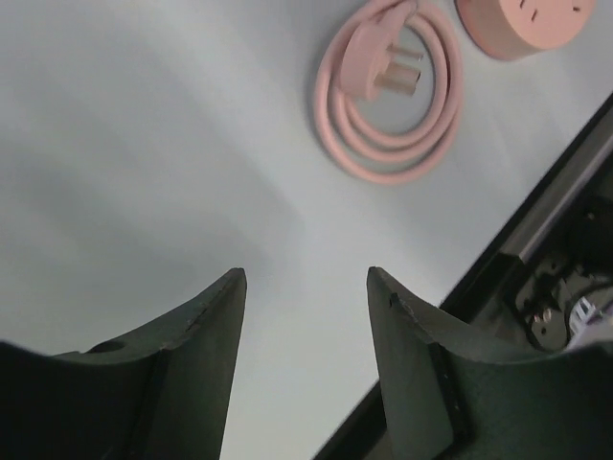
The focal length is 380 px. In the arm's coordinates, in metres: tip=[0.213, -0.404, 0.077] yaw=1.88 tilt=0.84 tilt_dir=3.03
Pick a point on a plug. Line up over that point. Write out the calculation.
Plug: pixel (511, 29)
Spot straight below the gripper: (256, 249)
Offset right in the picture ≈ 0.155 m
Offset up in the picture ≈ 0.129 m
Picture right, in the arm's axes = (cos(yaw), sin(yaw)) = (cos(1.88), sin(1.88)) = (-0.304, 0.953)
Picture up, in the arm's axes = (-sin(yaw), cos(yaw)) = (-0.953, -0.304)
Move = offset right · picture right + offset up · picture up = 0.155 · (-0.304, 0.953) + 0.129 · (-0.953, -0.304) = (-0.170, 0.108) m
New position = tip + move = (0.213, -0.404) + (-0.170, 0.108) = (0.043, -0.296) m
Length of the move = √((-0.170)² + 0.108²) = 0.201 m
Lined up before moving (within 0.02 m)? 0.201 ≥ 0.02, so no
